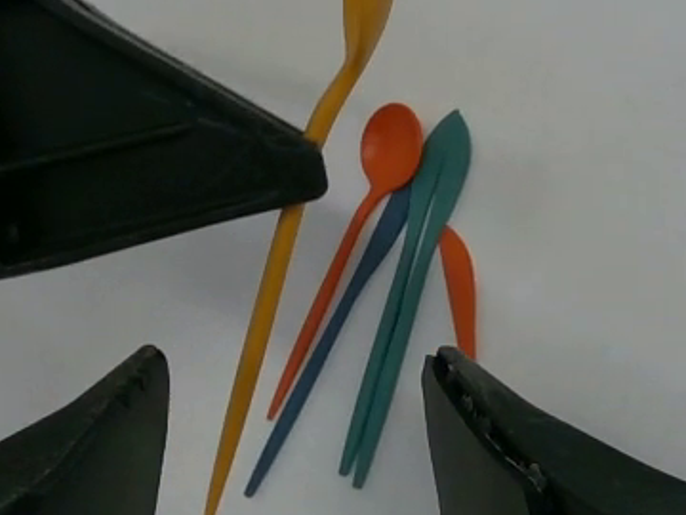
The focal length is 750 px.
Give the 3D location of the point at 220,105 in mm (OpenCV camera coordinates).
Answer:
(-28, -34, 169)

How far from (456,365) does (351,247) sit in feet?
0.849

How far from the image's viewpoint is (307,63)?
438 mm

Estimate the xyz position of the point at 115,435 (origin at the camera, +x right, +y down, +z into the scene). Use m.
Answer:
(-0.032, 0.025, 0.104)

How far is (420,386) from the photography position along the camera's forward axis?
1.155 feet

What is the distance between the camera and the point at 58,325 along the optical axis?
49.1 cm

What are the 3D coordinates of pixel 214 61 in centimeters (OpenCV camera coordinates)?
(-8.4, -12.7, 48.0)

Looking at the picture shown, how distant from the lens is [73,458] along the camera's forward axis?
0.088 m

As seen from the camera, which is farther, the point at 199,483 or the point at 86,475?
the point at 199,483

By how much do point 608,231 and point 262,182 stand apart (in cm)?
20.2

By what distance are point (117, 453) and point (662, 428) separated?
0.822 ft

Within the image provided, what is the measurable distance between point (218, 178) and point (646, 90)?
234 mm

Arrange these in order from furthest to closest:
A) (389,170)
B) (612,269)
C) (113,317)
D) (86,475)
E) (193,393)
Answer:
(113,317)
(193,393)
(389,170)
(612,269)
(86,475)

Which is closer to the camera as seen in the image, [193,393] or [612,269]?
[612,269]

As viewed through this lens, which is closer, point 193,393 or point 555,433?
point 555,433

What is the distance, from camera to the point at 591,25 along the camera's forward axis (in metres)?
0.354

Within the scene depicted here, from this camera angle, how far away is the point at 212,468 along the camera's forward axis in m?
0.399

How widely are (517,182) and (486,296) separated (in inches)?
2.19

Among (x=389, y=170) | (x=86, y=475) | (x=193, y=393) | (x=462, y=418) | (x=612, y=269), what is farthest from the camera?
(x=193, y=393)

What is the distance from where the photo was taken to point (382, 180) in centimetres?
38.5

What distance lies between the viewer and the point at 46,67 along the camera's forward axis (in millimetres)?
159

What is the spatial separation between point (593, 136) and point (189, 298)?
9.38 inches

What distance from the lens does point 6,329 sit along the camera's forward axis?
0.518 meters
